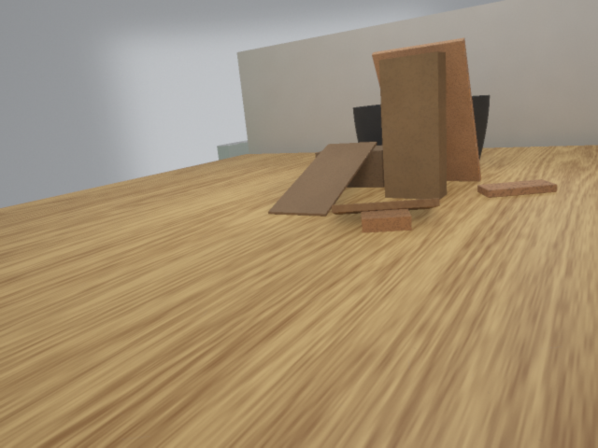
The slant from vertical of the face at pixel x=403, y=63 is 0 deg.
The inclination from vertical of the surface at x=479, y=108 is 4 deg.
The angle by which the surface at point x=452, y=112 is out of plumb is 27 deg.
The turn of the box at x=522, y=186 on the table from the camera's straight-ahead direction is 87 deg.
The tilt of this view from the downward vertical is 75 deg.
